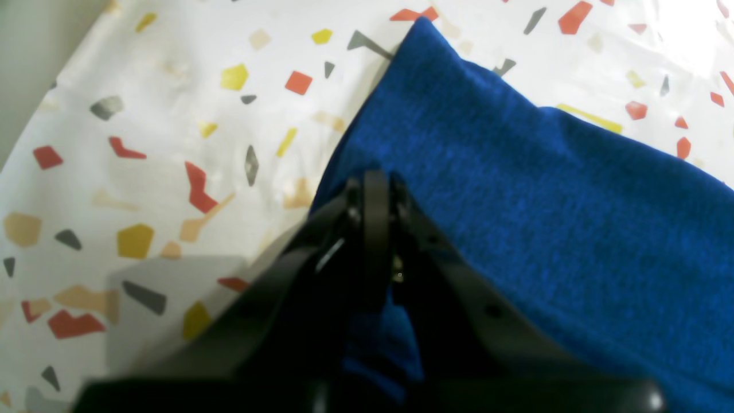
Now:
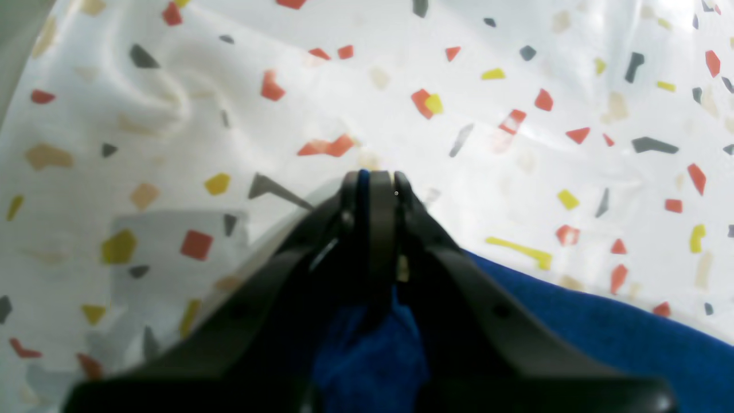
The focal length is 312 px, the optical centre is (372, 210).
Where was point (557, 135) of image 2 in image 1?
[621, 25]
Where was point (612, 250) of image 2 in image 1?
[676, 124]
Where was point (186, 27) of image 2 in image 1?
out of view
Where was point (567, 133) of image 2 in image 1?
[629, 25]
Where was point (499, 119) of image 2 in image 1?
[570, 13]
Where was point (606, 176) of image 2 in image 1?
[668, 65]
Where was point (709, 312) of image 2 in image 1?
out of view
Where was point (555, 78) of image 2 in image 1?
out of view
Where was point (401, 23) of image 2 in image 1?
out of view
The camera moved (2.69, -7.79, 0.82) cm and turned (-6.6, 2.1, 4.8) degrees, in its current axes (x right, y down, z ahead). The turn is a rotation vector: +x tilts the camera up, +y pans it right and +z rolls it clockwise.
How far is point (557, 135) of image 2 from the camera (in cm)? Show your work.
Same point in image 1: (621, 25)
Lens distortion: small
With the camera's turn undone = (621, 25) rotated by (6.6, -2.1, -4.8) degrees = (604, -43)
Shift in y = -43 − 135 = -178 px
Pixels from centre = -43 − 210 = -253 px
Depth = (focal length × move down − pixels from centre × move ahead) / shift = (312 × (-7.79) − (-253) × 0.82) / (-178) = (-2430.48 − (-207.46)) / (-178) = -2223.02 / (-178) = 12.5 cm
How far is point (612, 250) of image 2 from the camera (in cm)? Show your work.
Same point in image 1: (676, 124)
Lens distortion: small
With the camera's turn undone = (676, 124) rotated by (6.6, -2.1, -4.8) degrees = (657, 62)
Shift in y = 62 − 250 = -188 px
Pixels from centre = 62 − 210 = -148 px
Depth = (focal length × move down − pixels from centre × move ahead) / shift = (312 × (-7.79) − (-148) × 0.82) / (-188) = (-2430.48 − (-121.36)) / (-188) = -2309.12 / (-188) = 12.3 cm
